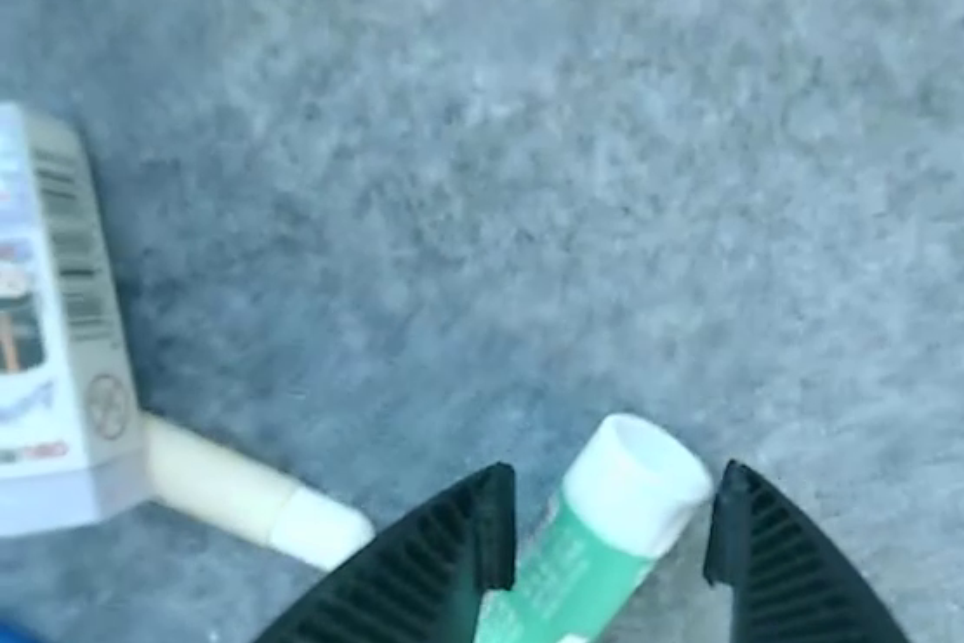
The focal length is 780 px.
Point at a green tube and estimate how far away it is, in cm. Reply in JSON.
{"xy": [565, 591], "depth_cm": 11.7}
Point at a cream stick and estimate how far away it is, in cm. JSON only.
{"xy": [245, 487], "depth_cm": 12.9}
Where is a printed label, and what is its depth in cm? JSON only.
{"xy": [52, 324], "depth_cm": 10.8}
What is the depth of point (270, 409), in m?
0.132
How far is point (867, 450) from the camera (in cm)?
12.5
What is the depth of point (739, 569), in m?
0.103
